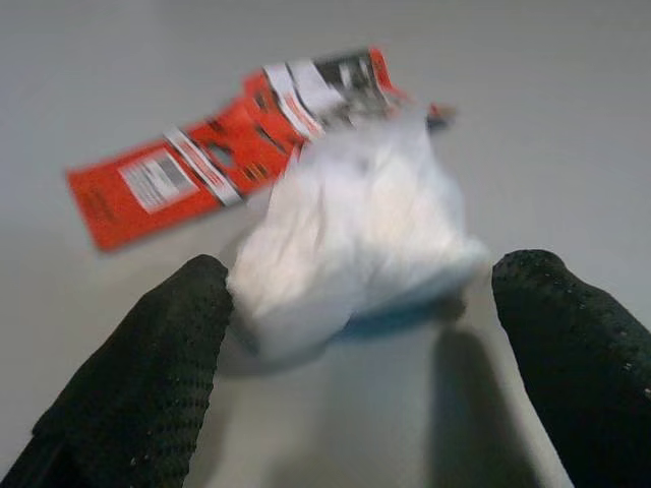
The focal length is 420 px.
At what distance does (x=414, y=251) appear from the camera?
0.094 meters

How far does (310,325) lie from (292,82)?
12.4cm

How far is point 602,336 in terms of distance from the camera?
6.4 cm

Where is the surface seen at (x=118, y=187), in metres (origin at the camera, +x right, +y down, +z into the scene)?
(-0.078, -0.021, 0.149)

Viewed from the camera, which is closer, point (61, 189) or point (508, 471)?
point (508, 471)

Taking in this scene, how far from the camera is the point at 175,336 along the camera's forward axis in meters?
0.068

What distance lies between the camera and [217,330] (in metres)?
0.085

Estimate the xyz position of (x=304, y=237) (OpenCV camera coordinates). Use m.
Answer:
(-0.006, -0.002, 0.090)

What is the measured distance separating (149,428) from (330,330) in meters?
0.044

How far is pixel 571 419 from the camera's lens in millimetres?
71

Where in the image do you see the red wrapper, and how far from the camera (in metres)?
[203,162], 0.160 metres

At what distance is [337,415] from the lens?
99 mm

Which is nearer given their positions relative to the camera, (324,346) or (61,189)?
(324,346)

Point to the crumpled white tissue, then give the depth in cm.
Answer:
(350, 229), 9.0 cm

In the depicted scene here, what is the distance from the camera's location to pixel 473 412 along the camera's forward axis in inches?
3.94

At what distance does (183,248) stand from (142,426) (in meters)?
0.083

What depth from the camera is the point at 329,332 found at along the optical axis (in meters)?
0.096

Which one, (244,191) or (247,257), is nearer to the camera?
(247,257)

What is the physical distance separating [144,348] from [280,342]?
3.6 centimetres
